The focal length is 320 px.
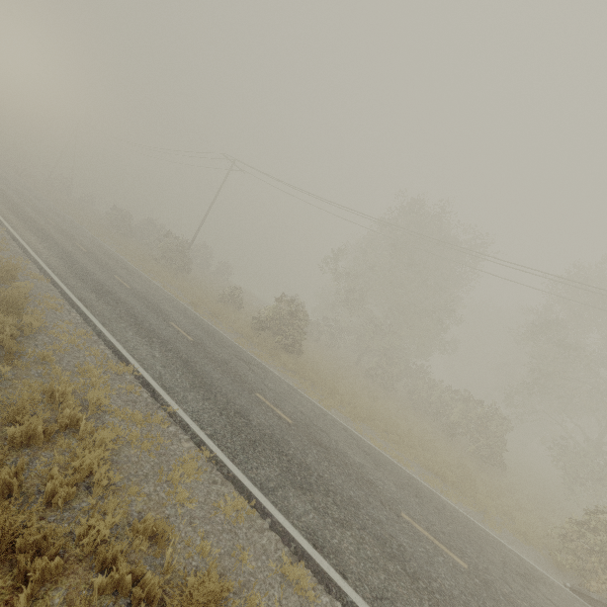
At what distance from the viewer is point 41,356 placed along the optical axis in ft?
25.8

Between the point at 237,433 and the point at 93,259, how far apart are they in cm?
1590

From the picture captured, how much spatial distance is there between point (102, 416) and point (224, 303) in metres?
19.1

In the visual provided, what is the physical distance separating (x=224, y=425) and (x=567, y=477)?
2113 centimetres

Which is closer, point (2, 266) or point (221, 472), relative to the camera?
point (221, 472)

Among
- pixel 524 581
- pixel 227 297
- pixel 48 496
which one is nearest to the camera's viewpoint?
pixel 48 496

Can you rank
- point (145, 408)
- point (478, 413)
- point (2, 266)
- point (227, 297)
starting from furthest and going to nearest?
point (227, 297) → point (478, 413) → point (2, 266) → point (145, 408)

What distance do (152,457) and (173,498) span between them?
1084mm

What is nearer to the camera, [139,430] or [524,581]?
[139,430]

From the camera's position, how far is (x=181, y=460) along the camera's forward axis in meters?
6.82

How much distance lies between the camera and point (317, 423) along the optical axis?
11809 mm

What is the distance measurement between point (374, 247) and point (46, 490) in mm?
25772

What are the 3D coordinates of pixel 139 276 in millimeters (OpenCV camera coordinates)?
(-10773, -1764, 20796)

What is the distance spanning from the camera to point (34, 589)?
12.1 feet

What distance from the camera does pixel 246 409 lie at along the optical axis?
32.9 feet

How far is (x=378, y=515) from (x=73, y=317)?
11.2 metres

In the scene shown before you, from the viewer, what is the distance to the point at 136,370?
9310mm

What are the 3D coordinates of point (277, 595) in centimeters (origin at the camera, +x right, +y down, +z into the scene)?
(-42, 468, 505)

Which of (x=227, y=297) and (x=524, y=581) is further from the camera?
(x=227, y=297)

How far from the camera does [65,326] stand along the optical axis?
9.87m

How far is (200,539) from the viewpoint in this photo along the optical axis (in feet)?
17.5

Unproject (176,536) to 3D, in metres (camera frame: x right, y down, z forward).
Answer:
(-1.93, 3.54, 4.79)
